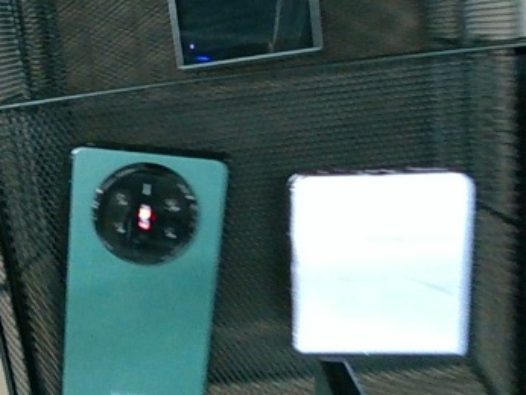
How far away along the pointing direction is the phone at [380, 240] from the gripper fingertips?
About 9.0 cm.

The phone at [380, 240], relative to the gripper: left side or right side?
From what I can see, right.

